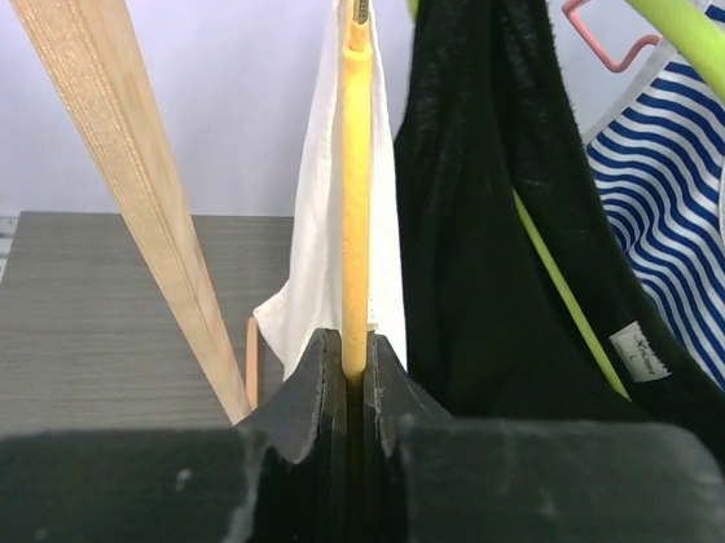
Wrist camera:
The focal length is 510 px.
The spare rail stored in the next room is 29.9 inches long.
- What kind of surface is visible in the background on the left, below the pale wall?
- A grey wood-grain floor
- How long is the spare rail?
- The spare rail is 29.9 inches long.
- Seen from the camera, which is farther off, the spot at pixel x=499, y=75 or the slanted wooden rack post at x=130, y=188?
- The spot at pixel x=499, y=75
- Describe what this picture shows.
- A dark gripper is in front of a yellow rod, with hanging fabrics, a slanted wooden post and a pale wall around it.
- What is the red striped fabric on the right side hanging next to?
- The striped fabric on the right is blue and white, not red, and it hangs next to a black cloth.
- How far is it from the spot at pixel x=190, y=313 over to the slanted wooden rack post at x=130, y=188?
- 87 mm
